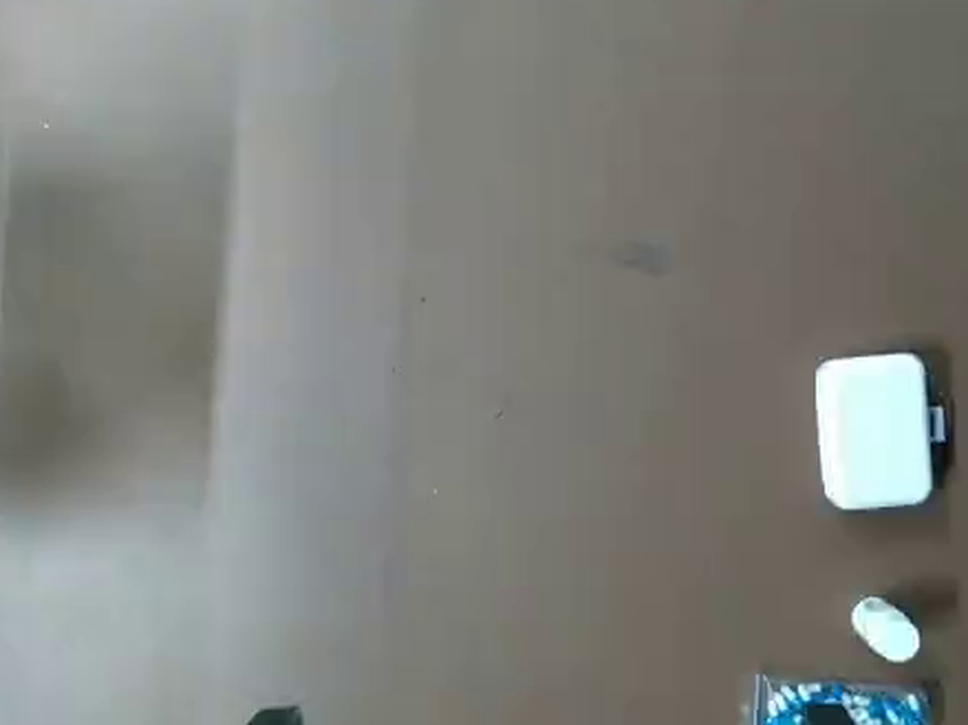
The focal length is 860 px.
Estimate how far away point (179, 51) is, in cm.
61.4
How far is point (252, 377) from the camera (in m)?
0.626
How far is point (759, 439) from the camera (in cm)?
63.7
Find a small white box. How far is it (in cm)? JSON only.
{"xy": [872, 399], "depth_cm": 60.5}
